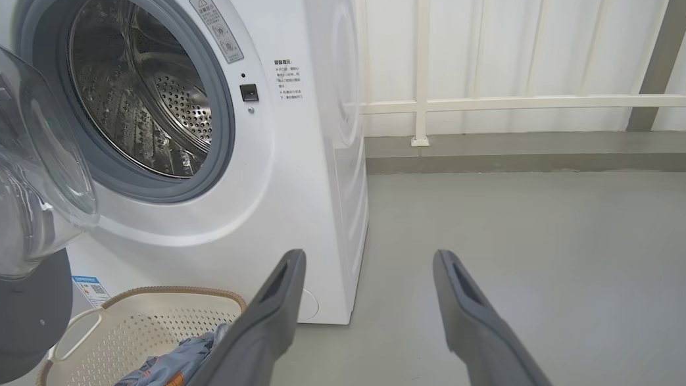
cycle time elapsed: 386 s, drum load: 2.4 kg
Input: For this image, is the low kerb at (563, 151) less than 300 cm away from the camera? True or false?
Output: true
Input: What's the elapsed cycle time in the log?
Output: The elapsed cycle time is 386 s.
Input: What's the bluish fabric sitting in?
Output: It's in the cream basket with the holes in its sides.
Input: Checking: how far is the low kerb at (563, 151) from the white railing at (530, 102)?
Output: 20.6 cm
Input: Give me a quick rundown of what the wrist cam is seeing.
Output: A white front-loading washing machine stands on the left with its round door open and a metal drum showing. Below it is a cream basket with some bluish fabric inside, and a pale railing runs along the back on a low ledge. Two grey gripper fingers reach in from the bottom over a bare grey floor.
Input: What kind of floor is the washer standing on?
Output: It's on a smooth, plain grey floor.
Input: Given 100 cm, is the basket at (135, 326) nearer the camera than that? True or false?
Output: true
